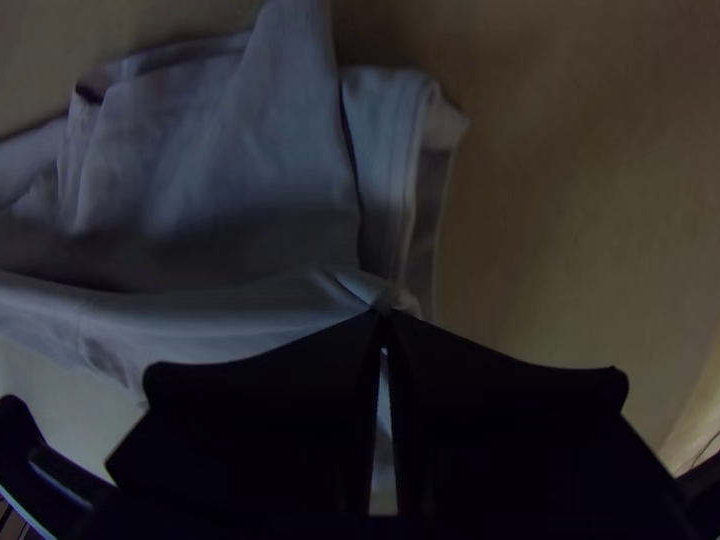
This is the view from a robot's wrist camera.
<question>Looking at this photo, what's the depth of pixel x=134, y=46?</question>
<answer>approx. 124 millimeters</answer>
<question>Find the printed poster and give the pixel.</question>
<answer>no printed poster visible</answer>
